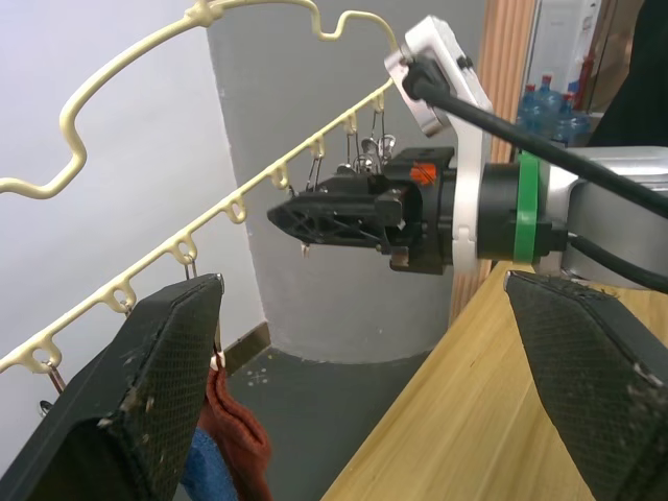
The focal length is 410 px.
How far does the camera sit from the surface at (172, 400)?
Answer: roughly 0.071 m
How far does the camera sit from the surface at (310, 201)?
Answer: roughly 0.202 m
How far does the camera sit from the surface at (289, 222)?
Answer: roughly 0.212 m
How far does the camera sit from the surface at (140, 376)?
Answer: roughly 0.062 m
